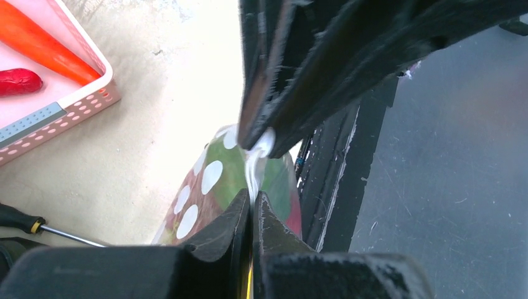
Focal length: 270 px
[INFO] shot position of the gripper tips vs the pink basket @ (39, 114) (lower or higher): lower
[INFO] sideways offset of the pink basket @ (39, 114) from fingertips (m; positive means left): 0.223
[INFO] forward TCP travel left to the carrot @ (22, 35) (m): 0.235
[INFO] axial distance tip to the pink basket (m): 0.125
